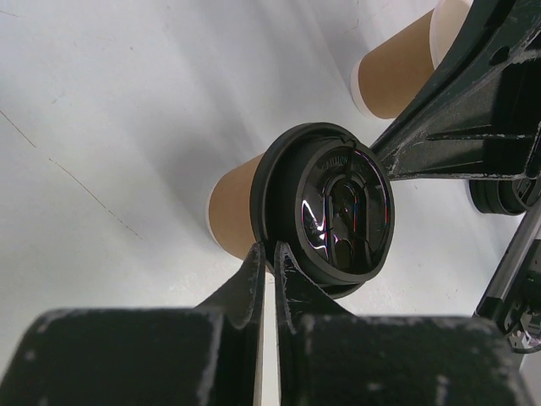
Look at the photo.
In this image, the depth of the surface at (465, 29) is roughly 16.8 centimetres.
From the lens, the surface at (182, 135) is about 22.1 centimetres away.
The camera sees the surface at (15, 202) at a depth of 17.0 centimetres.
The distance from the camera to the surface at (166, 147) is 21.5 centimetres.
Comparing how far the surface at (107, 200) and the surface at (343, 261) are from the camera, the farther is the surface at (107, 200).
